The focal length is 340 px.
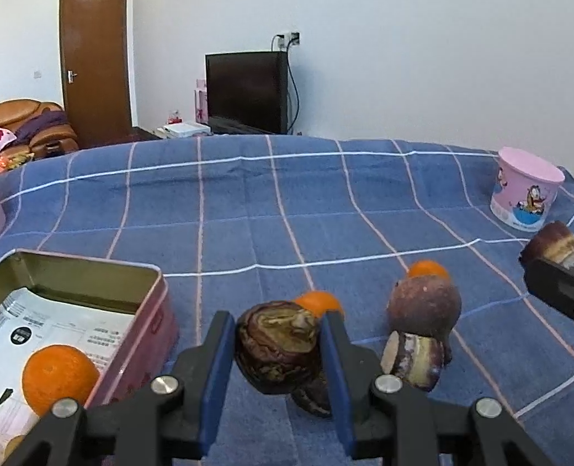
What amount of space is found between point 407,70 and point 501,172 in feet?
3.174

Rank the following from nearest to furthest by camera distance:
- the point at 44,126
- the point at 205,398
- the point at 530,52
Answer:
the point at 205,398 < the point at 530,52 < the point at 44,126

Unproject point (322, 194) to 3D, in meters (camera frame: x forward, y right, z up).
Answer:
(0.399, 0.042, 0.046)

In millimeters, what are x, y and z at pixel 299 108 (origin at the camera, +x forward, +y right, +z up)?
(1683, 67, 649)

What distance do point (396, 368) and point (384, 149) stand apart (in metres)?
0.334

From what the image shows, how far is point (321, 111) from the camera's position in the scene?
5.163ft

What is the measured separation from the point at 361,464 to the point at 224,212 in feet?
0.939

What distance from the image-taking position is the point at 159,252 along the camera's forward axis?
295 millimetres

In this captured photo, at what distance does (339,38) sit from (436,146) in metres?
1.166

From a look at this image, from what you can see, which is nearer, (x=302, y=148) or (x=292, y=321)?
(x=292, y=321)

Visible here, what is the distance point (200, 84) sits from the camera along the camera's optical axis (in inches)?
85.99

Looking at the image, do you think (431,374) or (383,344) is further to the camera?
(383,344)

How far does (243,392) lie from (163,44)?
3415 mm

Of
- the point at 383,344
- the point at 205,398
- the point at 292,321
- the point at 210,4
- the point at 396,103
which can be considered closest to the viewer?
the point at 205,398

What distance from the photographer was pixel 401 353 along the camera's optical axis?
0.167 metres

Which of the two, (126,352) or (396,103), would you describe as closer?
(126,352)

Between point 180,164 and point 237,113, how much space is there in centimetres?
159.4

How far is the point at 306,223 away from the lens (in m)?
0.353

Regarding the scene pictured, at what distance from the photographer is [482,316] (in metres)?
0.225

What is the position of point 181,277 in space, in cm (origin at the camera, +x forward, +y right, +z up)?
(26.4, -8.6, -3.6)

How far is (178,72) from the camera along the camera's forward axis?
2.649m

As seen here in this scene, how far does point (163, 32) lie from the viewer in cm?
266.7

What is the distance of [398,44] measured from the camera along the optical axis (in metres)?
1.131
